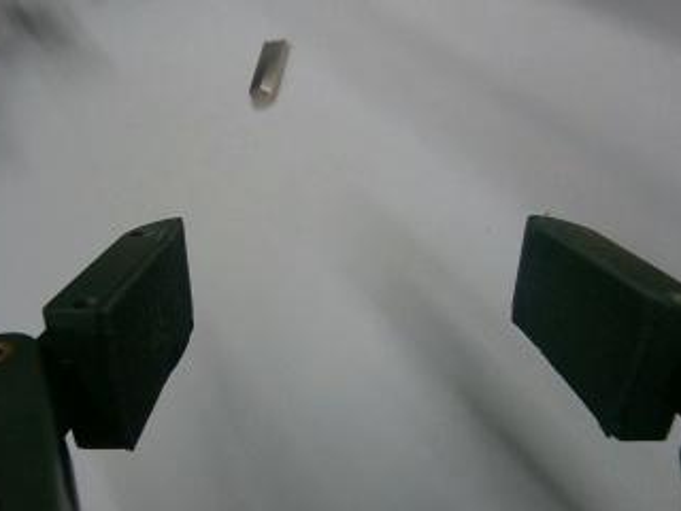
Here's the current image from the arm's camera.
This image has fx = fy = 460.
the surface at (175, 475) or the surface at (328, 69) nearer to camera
The surface at (175, 475) is nearer.
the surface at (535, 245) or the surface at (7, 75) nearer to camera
The surface at (535, 245) is nearer.
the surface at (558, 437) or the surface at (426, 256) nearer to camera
The surface at (558, 437) is nearer.
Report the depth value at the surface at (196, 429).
It's 15.8 cm away.
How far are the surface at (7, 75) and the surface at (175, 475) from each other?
About 28.0 cm, straight-line.
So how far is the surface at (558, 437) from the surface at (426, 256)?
6.8 cm
